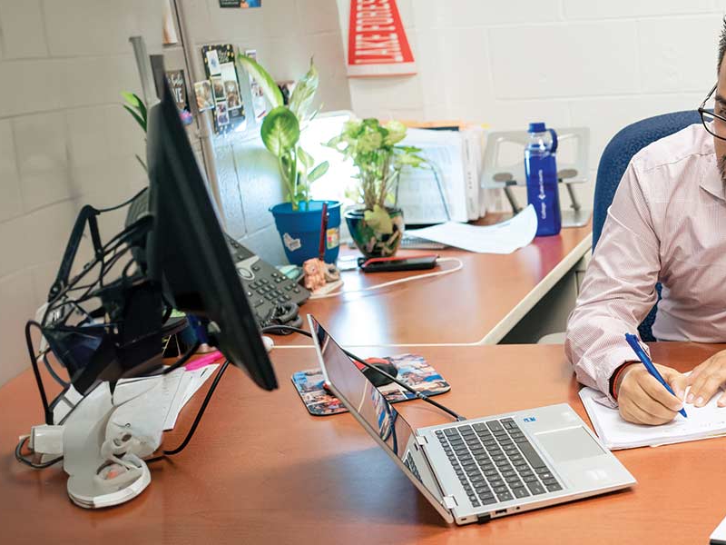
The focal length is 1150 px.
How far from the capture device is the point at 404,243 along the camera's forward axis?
287 centimetres

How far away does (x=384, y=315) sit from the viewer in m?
2.18

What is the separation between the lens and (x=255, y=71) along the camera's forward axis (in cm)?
265

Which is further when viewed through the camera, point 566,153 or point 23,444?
point 566,153

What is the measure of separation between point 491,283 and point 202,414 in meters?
0.89

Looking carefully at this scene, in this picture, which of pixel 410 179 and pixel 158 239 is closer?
pixel 158 239

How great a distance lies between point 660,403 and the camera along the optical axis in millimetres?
1408

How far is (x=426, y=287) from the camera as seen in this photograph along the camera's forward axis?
2.39 meters

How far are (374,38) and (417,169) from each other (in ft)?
1.70

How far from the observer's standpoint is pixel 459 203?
2958mm

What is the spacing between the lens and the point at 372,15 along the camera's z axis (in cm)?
324

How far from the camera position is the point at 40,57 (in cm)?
193

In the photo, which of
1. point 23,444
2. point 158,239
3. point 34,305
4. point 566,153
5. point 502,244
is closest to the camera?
point 158,239

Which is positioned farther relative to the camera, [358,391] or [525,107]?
[525,107]

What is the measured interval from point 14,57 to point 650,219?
41.6 inches

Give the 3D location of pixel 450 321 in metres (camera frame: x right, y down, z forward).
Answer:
(0.16, 0.09, 2.07)

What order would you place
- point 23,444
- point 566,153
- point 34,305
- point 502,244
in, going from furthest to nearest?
point 566,153, point 502,244, point 34,305, point 23,444

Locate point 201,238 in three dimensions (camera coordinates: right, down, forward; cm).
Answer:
(-15, -3, 106)

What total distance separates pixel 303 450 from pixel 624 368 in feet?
1.44

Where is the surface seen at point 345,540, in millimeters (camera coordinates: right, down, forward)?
(-18, 282, 1218)

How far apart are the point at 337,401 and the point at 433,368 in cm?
18

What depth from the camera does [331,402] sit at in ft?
5.45

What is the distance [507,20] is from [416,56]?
0.94 feet
